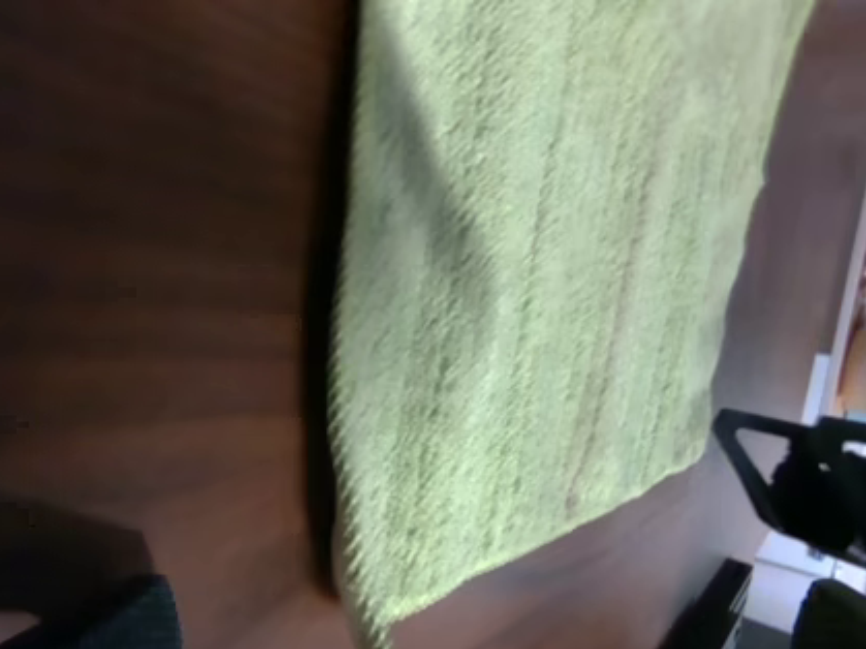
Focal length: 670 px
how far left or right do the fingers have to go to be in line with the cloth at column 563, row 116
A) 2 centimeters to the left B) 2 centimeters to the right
B

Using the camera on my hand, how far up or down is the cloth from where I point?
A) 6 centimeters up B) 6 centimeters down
A

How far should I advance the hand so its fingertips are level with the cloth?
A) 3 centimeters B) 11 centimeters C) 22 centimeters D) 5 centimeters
B

